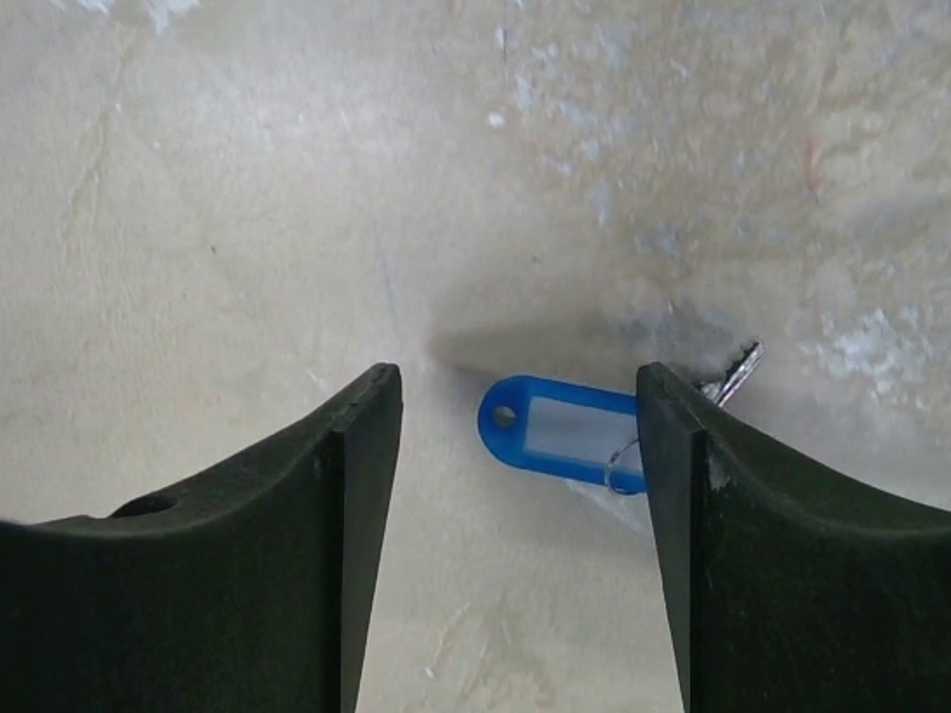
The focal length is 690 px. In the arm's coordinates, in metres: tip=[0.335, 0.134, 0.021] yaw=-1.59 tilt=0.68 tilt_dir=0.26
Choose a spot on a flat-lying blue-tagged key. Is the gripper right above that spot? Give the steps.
Flat-lying blue-tagged key: pixel (564, 428)
Going straight down, the gripper lands at: (526, 363)
Error right in the picture: about 0.009 m
Error up in the picture: about -0.016 m
Picture right, in the arm's axes = (cos(yaw), sin(yaw)) = (cos(-1.59), sin(-1.59)) = (-0.019, -1.000)
Picture up, in the arm's axes = (-sin(yaw), cos(yaw)) = (1.000, -0.019)
Move = error right * picture right + error up * picture up = 0.009 * (-0.019, -1.000) + (-0.016) * (1.000, -0.019) = (-0.016, -0.009) m
Target = tip + move = (0.335, 0.134) + (-0.016, -0.009) = (0.319, 0.125) m
Length of the move = sqrt((-0.016)^2 + (-0.009)^2) = 0.018 m
Lined up (within 0.02 m)? 0.018 < 0.02, so yes
